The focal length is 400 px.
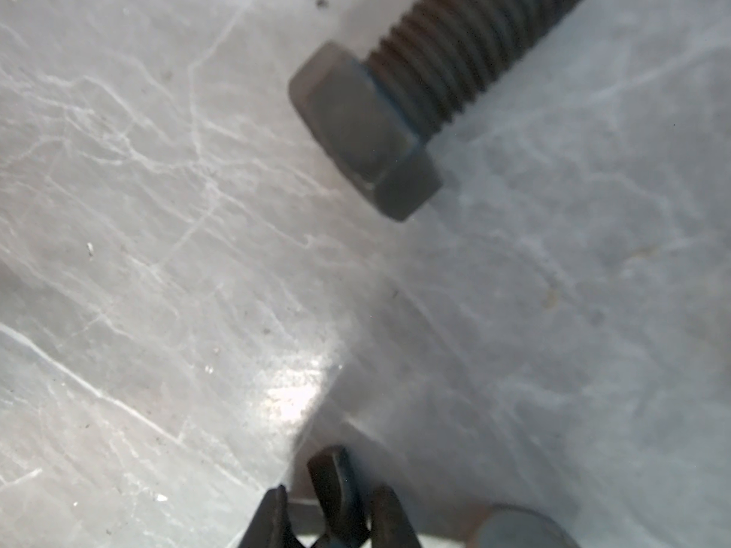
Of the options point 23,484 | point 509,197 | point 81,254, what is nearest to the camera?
point 509,197

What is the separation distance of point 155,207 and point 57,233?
3.1 cm

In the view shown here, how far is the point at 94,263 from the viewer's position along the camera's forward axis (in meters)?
0.094

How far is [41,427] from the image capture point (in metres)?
0.114

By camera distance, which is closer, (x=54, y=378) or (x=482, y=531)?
(x=482, y=531)

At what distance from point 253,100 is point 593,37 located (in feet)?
0.188

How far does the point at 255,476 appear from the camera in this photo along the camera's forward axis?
10.2 cm

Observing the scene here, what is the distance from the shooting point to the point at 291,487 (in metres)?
0.100

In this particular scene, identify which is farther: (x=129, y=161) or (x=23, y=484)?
(x=23, y=484)

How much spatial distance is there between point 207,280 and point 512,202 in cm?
6.5

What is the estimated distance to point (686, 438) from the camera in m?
0.079

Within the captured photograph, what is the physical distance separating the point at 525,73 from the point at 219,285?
0.232 feet

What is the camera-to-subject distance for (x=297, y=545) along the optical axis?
95mm

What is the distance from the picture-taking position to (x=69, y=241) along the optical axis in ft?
0.309

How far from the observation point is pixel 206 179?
0.272 ft

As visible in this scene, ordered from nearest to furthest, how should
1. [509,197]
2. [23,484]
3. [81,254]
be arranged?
[509,197]
[81,254]
[23,484]

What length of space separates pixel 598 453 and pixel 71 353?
12.8cm

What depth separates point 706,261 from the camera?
0.231 ft

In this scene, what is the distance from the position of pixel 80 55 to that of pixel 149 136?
0.070 ft

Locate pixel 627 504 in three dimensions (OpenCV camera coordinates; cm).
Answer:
(5.1, 4.3, 8.4)

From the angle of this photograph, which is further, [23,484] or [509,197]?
[23,484]

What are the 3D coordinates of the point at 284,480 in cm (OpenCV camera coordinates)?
(-2.1, 4.9, 10.0)

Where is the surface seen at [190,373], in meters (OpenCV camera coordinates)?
(-0.044, 0.023, 0.097)
